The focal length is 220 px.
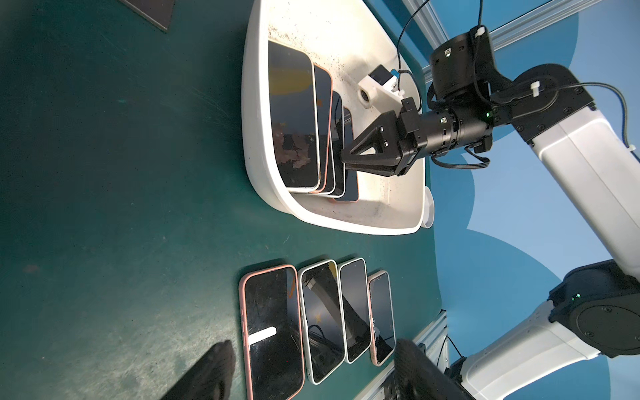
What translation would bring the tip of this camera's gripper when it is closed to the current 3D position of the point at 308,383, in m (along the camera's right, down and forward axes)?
(-0.009, 0.159, 0.205)

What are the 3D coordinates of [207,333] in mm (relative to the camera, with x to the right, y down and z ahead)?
(-103, 104, 212)

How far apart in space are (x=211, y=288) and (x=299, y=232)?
12.4cm

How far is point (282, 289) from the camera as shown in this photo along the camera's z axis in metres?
0.27

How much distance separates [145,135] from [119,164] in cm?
3.0

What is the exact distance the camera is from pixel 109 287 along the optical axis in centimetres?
16.6

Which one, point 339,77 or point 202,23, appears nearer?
point 202,23

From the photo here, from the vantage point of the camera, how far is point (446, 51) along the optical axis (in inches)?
11.07

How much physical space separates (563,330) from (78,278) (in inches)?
20.79

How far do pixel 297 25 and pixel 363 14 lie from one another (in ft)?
0.29

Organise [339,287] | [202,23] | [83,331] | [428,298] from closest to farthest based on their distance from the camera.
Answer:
[83,331]
[202,23]
[339,287]
[428,298]

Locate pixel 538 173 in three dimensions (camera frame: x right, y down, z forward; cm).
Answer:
(56.0, -10.1, 56.3)

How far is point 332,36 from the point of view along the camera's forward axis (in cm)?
31.8

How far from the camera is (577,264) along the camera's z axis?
1.743 feet

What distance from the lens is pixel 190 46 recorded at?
0.702 feet

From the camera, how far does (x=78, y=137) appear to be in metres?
0.16

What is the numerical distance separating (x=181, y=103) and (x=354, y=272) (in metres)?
0.31

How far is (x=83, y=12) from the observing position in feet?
0.54

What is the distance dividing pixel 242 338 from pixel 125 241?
0.14 metres

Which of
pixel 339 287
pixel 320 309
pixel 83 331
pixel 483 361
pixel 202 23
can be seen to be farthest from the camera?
pixel 483 361

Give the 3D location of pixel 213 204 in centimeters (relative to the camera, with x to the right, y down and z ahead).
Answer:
(-10.1, -1.1, 22.2)

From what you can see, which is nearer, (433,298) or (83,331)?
(83,331)

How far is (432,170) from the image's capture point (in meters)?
0.71

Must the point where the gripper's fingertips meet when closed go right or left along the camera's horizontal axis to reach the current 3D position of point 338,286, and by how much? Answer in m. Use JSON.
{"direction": "right", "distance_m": 0.035}

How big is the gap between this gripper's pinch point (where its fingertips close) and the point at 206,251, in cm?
16.1

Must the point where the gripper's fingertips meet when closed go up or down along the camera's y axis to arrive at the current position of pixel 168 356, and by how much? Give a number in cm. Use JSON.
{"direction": "down", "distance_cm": 6.0}
